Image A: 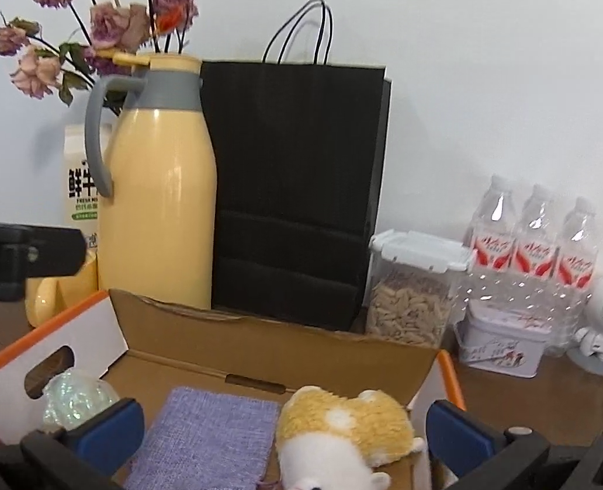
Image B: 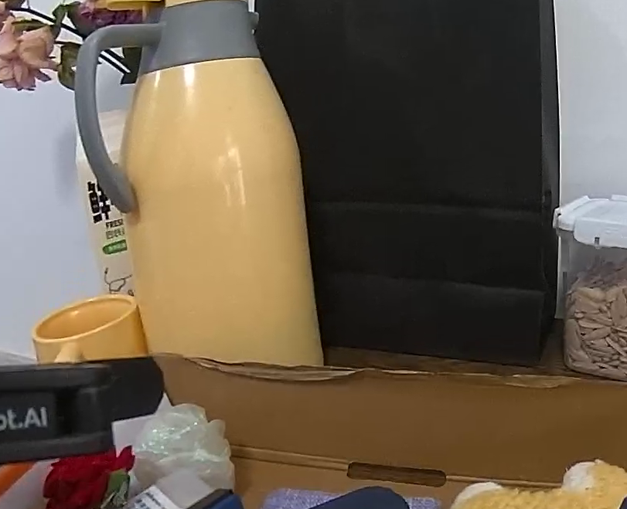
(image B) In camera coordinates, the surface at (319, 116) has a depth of 48 centimeters.
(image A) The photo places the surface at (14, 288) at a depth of 10 centimeters.
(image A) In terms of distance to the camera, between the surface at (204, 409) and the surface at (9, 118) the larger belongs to the surface at (9, 118).
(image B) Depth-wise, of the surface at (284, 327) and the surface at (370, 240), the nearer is the surface at (284, 327).
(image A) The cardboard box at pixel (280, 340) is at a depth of 38 centimeters.
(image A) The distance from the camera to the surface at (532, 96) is 52 centimeters.
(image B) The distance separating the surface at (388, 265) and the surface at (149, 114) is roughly 23 centimeters.
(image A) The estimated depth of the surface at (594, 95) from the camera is 49 centimeters.
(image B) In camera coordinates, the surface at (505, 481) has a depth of 29 centimeters.
